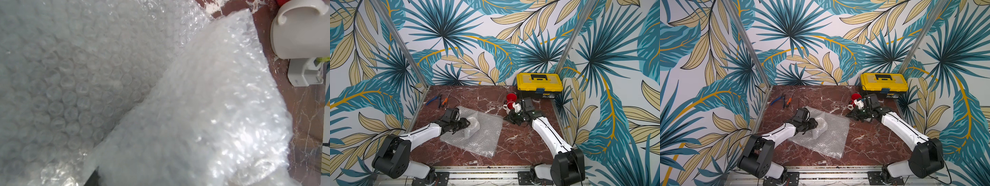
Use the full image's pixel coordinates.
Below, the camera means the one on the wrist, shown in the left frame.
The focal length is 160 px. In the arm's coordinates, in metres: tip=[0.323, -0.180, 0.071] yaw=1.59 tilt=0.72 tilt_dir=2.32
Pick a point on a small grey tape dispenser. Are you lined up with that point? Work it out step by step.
Small grey tape dispenser: at (304, 72)
Spot straight below the gripper: (111, 143)
Gap right in the image ≈ 0.391 m
Gap up in the image ≈ 0.062 m
Image right, in the arm's axes = (cos(yaw), sin(yaw)) = (cos(1.59), sin(1.59)) = (-0.019, 1.000)
Image up, in the arm's axes = (-sin(yaw), cos(yaw)) = (-1.000, -0.019)
Move = gap right × image right + gap up × image up = 0.391 × (-0.019, 1.000) + 0.062 × (-1.000, -0.019) = (-0.069, 0.390) m
New position = tip + move = (0.323, -0.180) + (-0.069, 0.390) = (0.254, 0.210) m
Distance to move = √((-0.069)² + 0.390²) = 0.396 m
Lined up (within 0.02 m)? 0.396 ≥ 0.02, so no
